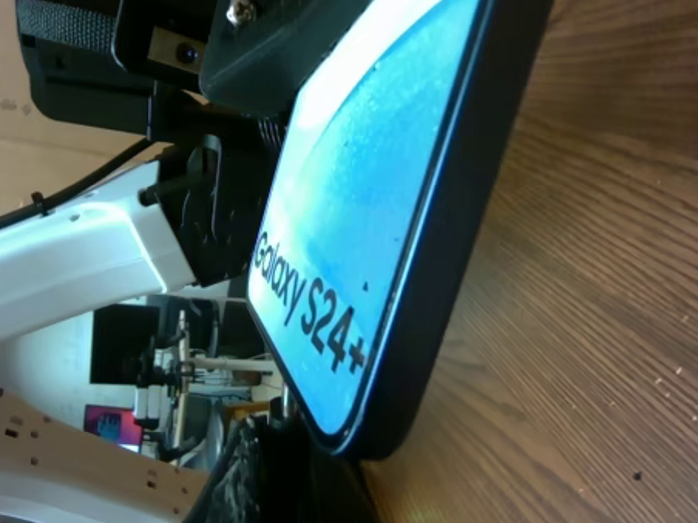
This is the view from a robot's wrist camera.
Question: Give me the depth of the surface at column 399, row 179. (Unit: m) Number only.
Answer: 0.063

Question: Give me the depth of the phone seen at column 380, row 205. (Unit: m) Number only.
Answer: 0.066

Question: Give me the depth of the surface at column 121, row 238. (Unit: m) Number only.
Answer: 0.230

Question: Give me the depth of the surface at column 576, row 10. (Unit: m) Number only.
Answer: 0.305

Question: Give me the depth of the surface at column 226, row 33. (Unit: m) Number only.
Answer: 0.114

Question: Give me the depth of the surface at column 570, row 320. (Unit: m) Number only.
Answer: 0.283

